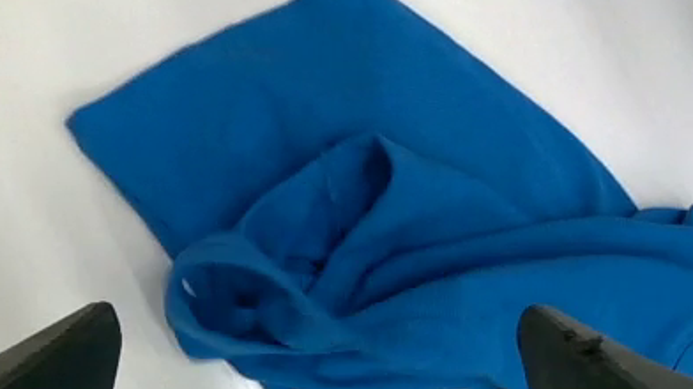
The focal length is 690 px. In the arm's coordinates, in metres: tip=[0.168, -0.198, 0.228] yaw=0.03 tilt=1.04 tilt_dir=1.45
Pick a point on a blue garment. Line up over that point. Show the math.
Blue garment: pixel (363, 205)
Going straight down, the gripper lands at: (227, 337)
Gap right in the image ≈ 0.069 m
Gap up in the image ≈ 0.069 m
Image right, in the arm's axes = (cos(yaw), sin(yaw)) = (cos(0.03), sin(0.03)) = (1.000, 0.030)
Image up, in the arm's axes = (-sin(yaw), cos(yaw)) = (-0.030, 1.000)
Move = gap right * image right + gap up * image up = 0.069 * (1.000, 0.030) + 0.069 * (-0.030, 1.000) = (0.067, 0.071) m
New position = tip + move = (0.168, -0.198) + (0.067, 0.071) = (0.235, -0.127) m
Length of the move = sqrt(0.067^2 + 0.071^2) = 0.098 m
Lined up to begin with (within 0.02 m)? 0.098 >= 0.02, so no
